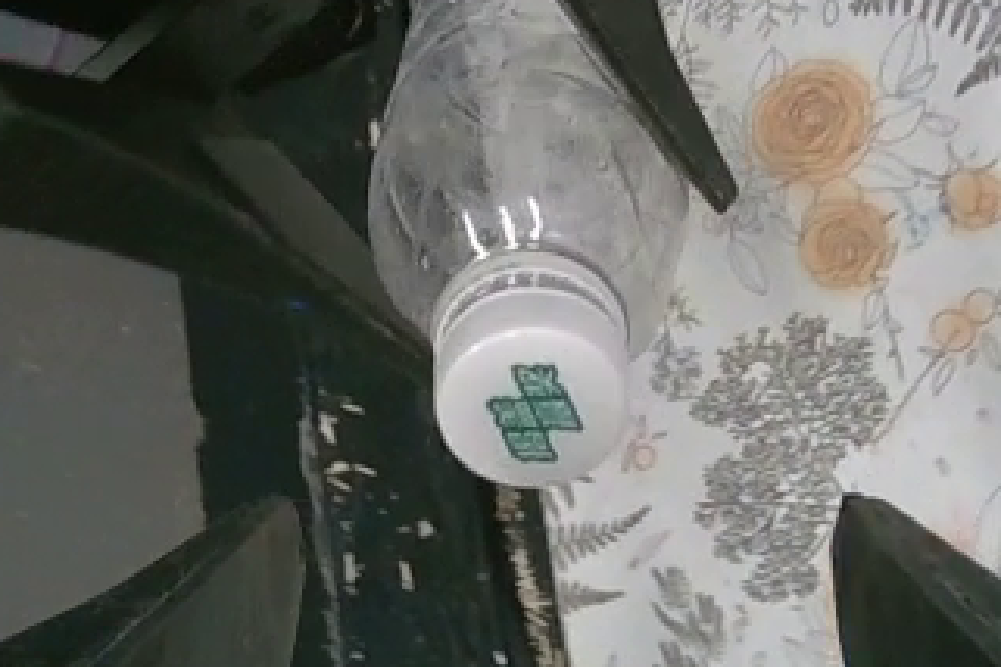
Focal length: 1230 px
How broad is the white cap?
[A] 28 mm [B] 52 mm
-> A
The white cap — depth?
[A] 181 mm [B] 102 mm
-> A
